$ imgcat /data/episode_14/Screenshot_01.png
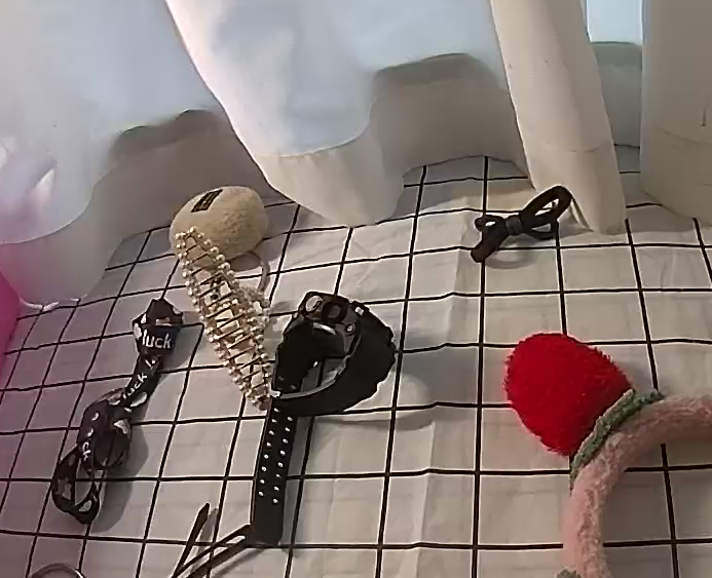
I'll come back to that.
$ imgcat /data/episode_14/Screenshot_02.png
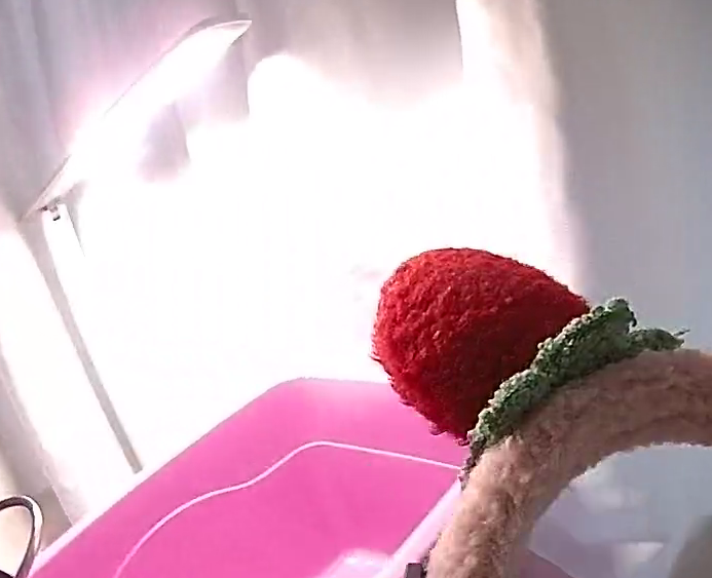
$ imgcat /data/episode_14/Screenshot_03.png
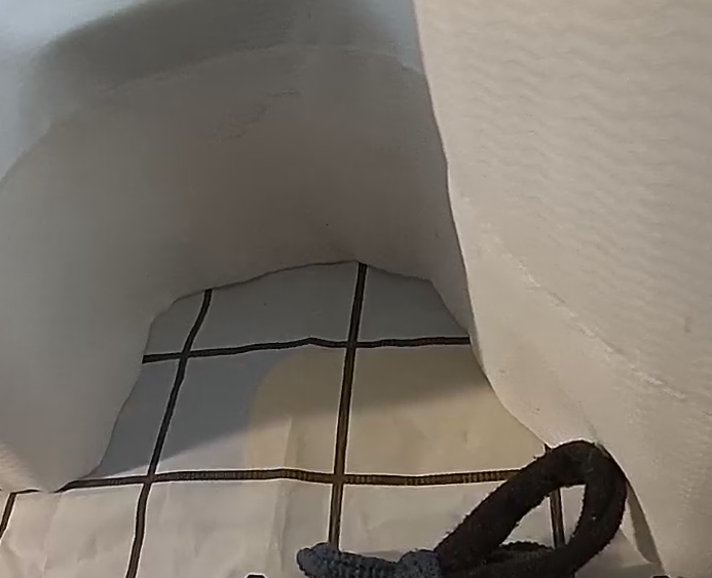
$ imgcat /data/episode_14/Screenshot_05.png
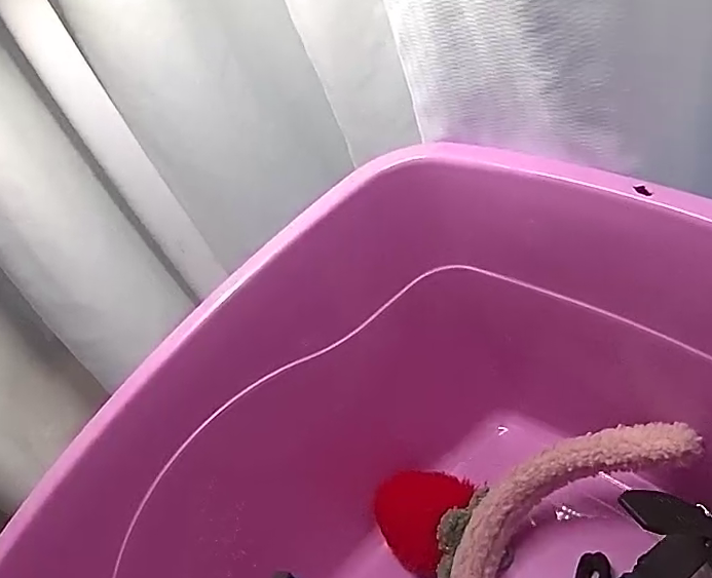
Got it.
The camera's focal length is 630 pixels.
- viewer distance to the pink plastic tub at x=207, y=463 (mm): 285
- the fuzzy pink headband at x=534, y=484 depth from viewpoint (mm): 299
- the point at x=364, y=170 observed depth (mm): 301
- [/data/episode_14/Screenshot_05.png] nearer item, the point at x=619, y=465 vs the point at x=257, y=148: point at x=619, y=465
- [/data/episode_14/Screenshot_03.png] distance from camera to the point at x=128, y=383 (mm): 160
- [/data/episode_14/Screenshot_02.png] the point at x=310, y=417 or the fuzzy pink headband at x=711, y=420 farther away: point at x=310, y=417
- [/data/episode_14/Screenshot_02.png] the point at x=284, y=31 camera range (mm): 401
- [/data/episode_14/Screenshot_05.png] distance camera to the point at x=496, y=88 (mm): 240
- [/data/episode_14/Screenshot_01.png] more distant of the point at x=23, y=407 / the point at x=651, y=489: point at x=23, y=407
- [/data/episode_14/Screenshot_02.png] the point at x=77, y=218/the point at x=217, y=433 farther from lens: point at x=77, y=218
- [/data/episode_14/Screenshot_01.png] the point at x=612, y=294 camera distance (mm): 350
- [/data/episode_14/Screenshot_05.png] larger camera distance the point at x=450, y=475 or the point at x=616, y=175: point at x=450, y=475
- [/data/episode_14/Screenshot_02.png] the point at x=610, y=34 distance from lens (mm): 253
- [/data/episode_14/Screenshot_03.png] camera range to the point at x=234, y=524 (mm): 132
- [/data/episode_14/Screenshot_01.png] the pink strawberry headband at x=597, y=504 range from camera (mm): 238
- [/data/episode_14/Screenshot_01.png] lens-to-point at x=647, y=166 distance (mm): 383
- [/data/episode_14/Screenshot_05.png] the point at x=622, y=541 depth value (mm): 294
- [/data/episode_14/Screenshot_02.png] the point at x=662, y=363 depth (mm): 105
